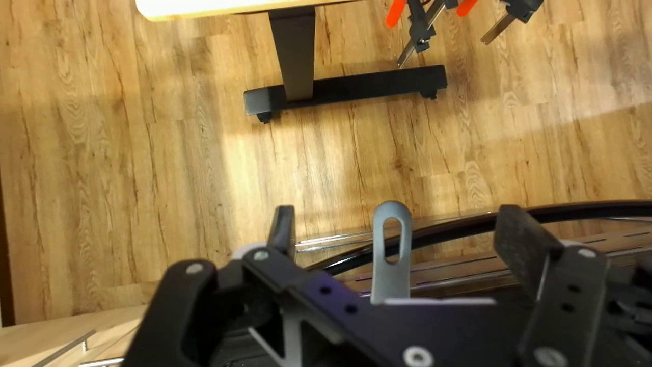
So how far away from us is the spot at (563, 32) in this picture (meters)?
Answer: 1.35
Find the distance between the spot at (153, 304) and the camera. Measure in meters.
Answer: 0.09
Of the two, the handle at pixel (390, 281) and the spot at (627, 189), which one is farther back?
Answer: spot at (627, 189)
